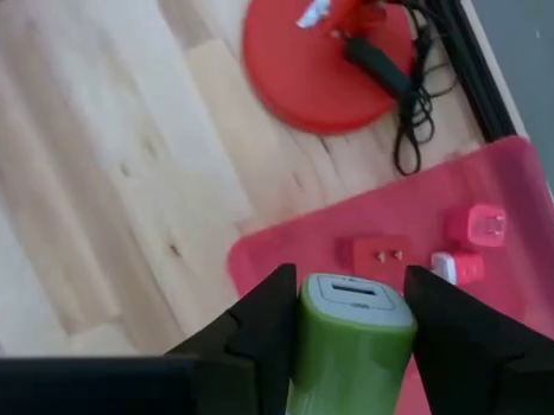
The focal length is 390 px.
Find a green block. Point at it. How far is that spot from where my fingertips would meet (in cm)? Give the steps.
Where the fingertips would meet: at (352, 281), depth: about 10.9 cm
Green block: at (350, 336), depth: about 7.8 cm
Ahead = object depth - fingertip depth = 7.8 - 10.9 = -3.1 cm
Right of the fingertips: about -0.3 cm
Down from the fingertips: about 0.6 cm
Distance = sqrt(ahead^2 + right^2 + down^2) = sqrt((-3.1)^2 + (-0.3)^2 + 0.6^2) = 3.2 cm
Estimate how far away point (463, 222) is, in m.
0.324
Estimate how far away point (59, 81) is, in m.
0.304
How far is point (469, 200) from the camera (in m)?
0.361
